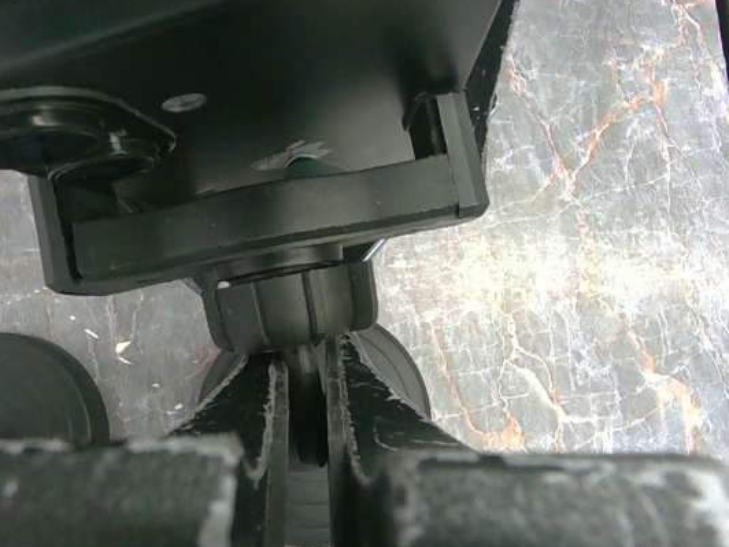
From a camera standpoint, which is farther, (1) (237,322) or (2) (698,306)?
(2) (698,306)

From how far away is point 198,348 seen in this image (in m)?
0.296

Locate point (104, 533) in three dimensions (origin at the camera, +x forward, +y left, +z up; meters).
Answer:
(0.031, 0.014, -0.014)

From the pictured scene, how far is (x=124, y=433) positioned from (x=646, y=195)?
299 mm

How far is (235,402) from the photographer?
3.60 inches

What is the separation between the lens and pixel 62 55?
6.8cm

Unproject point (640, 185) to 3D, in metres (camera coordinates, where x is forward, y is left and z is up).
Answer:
(0.329, -0.149, 0.048)

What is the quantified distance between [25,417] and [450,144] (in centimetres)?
25.7

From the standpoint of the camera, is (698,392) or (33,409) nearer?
(33,409)

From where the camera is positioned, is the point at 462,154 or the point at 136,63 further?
the point at 462,154

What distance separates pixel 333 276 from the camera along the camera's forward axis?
0.105 m

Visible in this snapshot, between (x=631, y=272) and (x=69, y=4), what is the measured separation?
1.009ft

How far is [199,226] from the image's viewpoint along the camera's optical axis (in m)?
0.095

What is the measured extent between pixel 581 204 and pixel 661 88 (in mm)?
87

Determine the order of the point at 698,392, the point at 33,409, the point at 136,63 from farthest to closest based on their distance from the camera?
1. the point at 698,392
2. the point at 33,409
3. the point at 136,63

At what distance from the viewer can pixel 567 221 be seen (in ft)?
1.058

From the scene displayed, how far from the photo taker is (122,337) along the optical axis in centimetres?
29.5

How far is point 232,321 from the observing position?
0.108 m

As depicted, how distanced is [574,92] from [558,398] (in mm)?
170

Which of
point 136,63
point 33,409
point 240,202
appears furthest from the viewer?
point 33,409

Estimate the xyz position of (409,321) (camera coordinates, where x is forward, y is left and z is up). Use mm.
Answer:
(306, -22, -24)

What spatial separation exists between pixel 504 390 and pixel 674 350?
0.090 m

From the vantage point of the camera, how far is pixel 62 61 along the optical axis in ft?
0.224
